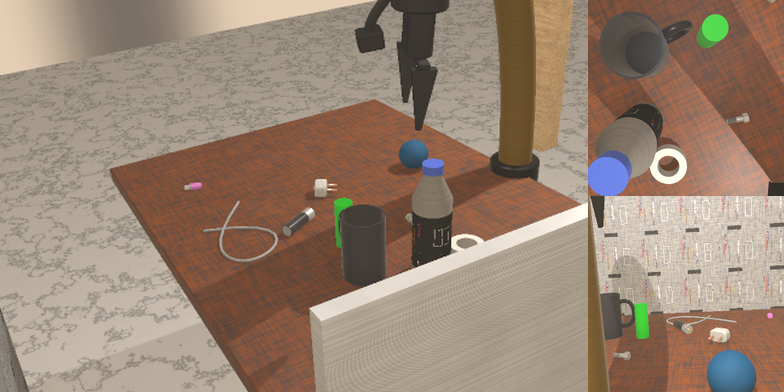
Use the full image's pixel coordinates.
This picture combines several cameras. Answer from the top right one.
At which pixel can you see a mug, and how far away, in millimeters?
[638,44], 319 millimeters

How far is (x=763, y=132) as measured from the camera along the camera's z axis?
0.34 m

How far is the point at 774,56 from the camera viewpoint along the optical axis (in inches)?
13.03

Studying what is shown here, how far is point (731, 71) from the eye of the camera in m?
0.33

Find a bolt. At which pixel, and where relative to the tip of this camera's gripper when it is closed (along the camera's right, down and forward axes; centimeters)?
(739, 119), offset (9.0, -1.0, 22.9)

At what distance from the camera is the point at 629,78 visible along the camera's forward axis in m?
0.23

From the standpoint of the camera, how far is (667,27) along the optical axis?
0.777 ft

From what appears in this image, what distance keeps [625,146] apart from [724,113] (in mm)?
189

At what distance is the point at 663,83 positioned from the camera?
0.33 m

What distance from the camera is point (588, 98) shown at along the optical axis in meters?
0.33

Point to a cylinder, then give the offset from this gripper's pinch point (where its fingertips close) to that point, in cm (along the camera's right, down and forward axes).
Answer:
(712,31), offset (4.2, -11.3, 14.6)

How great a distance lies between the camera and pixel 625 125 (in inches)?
8.06

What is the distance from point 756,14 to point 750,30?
0.02 m

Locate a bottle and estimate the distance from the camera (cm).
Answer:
(625,149), 18.1 cm

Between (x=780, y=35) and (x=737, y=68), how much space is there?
0.246ft

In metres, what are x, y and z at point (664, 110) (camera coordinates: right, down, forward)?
(-0.032, 0.019, 0.336)

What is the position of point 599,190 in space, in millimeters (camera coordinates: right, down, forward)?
(-62, 67, 161)
